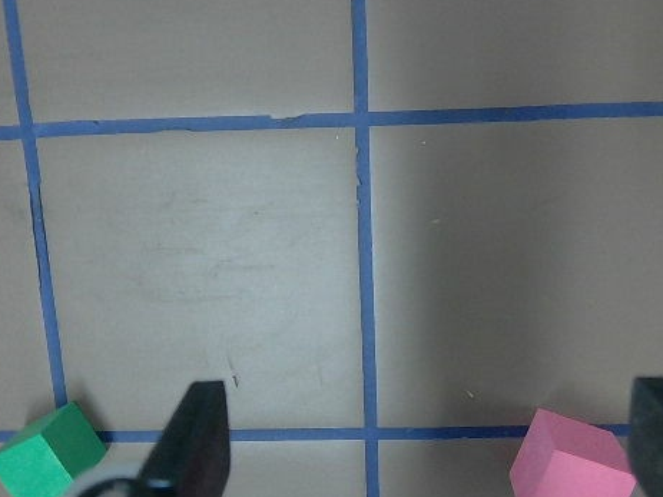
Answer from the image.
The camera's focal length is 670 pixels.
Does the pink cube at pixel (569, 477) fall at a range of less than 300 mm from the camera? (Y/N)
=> N
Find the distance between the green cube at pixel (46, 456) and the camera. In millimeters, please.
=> 488
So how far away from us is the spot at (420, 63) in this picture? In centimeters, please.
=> 45.0
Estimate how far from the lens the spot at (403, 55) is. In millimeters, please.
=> 450
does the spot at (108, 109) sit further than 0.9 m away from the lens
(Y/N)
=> N
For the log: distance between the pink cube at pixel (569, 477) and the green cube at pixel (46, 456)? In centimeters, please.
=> 36.0
